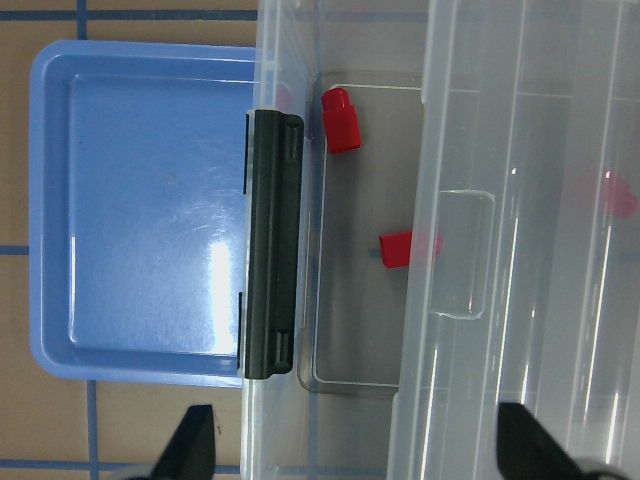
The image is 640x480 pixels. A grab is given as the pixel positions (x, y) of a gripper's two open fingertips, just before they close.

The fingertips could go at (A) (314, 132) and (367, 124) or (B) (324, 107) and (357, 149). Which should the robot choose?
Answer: A

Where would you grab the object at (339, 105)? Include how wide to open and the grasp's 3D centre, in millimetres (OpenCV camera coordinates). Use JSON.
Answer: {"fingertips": [[329, 85], [347, 161]], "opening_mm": 75, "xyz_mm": [14, -114, 456]}

